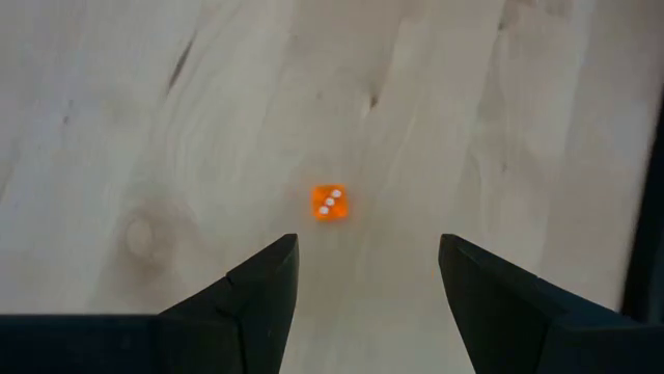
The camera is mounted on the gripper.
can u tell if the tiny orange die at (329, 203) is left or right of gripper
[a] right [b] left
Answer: [b]
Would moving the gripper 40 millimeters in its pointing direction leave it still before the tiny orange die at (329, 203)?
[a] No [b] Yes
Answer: [b]
